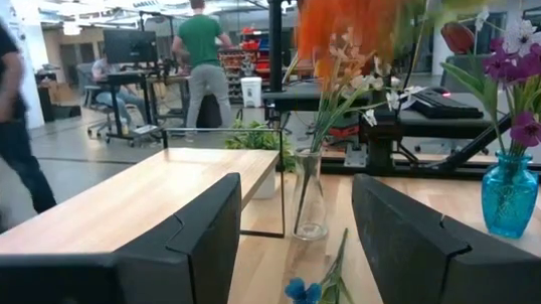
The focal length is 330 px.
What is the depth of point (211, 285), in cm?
7.1
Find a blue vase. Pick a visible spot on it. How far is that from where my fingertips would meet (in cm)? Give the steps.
Where the fingertips would meet: pixel (298, 187), depth ≈ 11.0 cm
Blue vase: pixel (510, 183), depth ≈ 48.8 cm
Ahead = object depth - fingertip depth = 48.8 - 11.0 = 37.8 cm
Right of the fingertips ≈ 35.6 cm
Down from the fingertips ≈ 6.1 cm
Straight-line distance = sqrt(ahead^2 + right^2 + down^2) = sqrt(37.8^2 + 35.6^2 + 6.1^2) = 52.3 cm
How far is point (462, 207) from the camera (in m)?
0.61
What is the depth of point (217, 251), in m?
0.07
